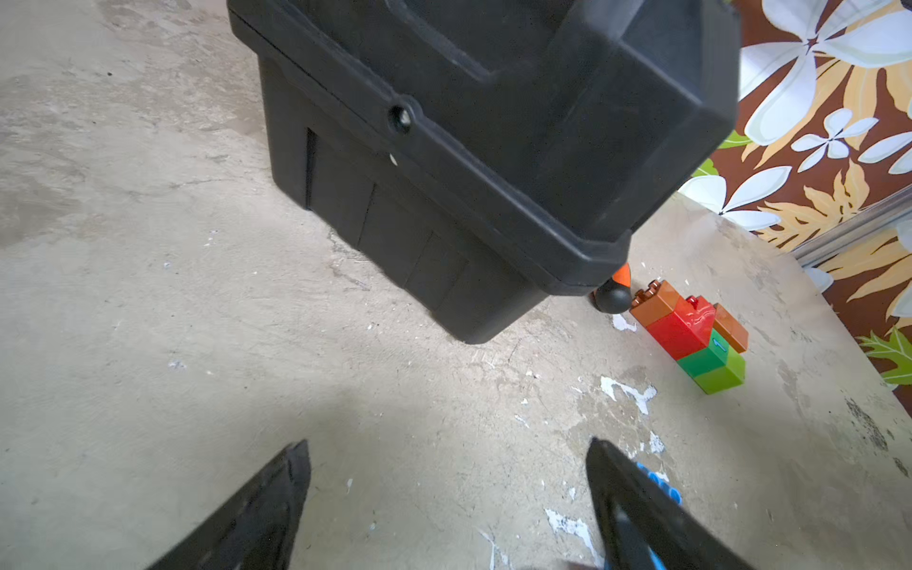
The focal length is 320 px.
Ignoring sideways offset, the black toolbox at (x=486, y=135) is ahead of the fingertips along the gripper's axis by 6.7 cm.
The side-to-side move that centers the gripper on the black toolbox at (x=486, y=135) is 1.2 cm right.
Seen from the wrist camera, the black toolbox at (x=486, y=135) sits off the gripper axis vertically, at 7.9 cm up.
